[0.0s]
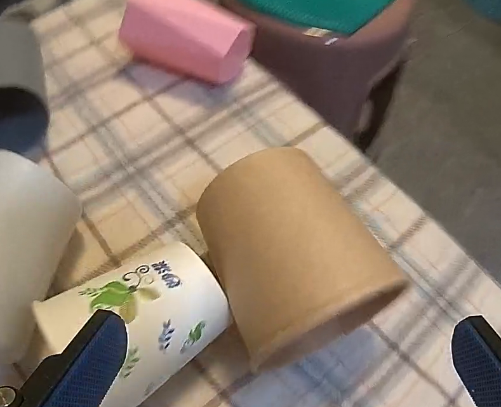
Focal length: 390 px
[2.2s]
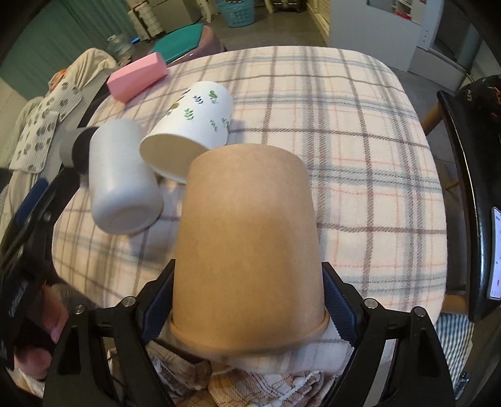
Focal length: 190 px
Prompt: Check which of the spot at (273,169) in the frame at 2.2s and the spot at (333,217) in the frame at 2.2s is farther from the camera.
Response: the spot at (333,217) in the frame at 2.2s

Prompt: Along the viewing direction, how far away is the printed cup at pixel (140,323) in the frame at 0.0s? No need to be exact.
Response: 16 centimeters

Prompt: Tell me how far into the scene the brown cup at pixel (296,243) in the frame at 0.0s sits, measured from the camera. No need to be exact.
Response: 16 centimeters

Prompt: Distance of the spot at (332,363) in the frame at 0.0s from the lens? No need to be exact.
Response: 21 centimeters

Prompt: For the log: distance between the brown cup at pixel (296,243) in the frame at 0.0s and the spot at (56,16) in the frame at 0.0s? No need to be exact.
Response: 38 centimeters

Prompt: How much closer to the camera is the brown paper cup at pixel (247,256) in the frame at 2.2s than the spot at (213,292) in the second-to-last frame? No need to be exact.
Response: 10 centimeters

